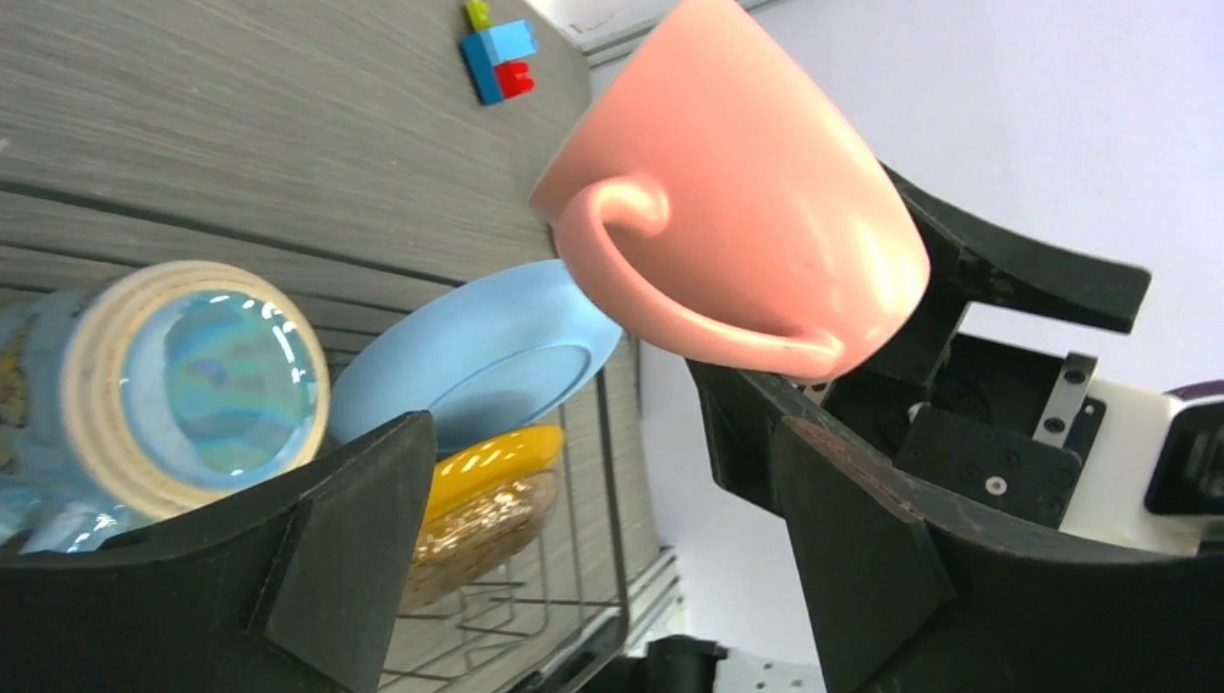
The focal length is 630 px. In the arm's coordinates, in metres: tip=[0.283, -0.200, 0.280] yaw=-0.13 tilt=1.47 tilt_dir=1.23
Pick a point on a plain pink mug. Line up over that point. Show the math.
Plain pink mug: pixel (716, 198)
Where the gripper would land: (21, 521)
Error right in the image ≈ -0.008 m, after correcting for the viewing angle (in raw pixels, the point is right of the landing spot)
Error up in the image ≈ 0.049 m
Image right, in the arm's axes = (cos(yaw), sin(yaw)) = (cos(-0.13), sin(-0.13)) = (0.992, -0.130)
Image up, in the arm's axes = (-sin(yaw), cos(yaw)) = (0.130, 0.992)
Move = error right × image right + error up × image up = -0.008 × (0.992, -0.130) + 0.049 × (0.130, 0.992) = (-0.002, 0.050) m
Target = tip + move = (0.283, -0.200) + (-0.002, 0.050) = (0.281, -0.150) m
Distance to move = √((-0.002)² + 0.050²) = 0.050 m
Already lined up (within 0.02 m)? 0.050 ≥ 0.02, so no
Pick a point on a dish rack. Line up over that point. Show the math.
Dish rack: pixel (491, 641)
Where the gripper would land: (21, 521)
Error right in the image ≈ 0.336 m
Error up in the image ≈ -0.037 m
Image right, in the arm's axes = (cos(yaw), sin(yaw)) = (cos(-0.13), sin(-0.13)) = (0.992, -0.130)
Image up, in the arm's axes = (-sin(yaw), cos(yaw)) = (0.130, 0.992)
Move = error right × image right + error up × image up = 0.336 × (0.992, -0.130) + (-0.037) × (0.130, 0.992) = (0.329, -0.080) m
Target = tip + move = (0.283, -0.200) + (0.329, -0.080) = (0.612, -0.280) m
Distance to move = √(0.329² + (-0.080)²) = 0.339 m
Already lined up (within 0.02 m)? 0.339 ≥ 0.02, so no
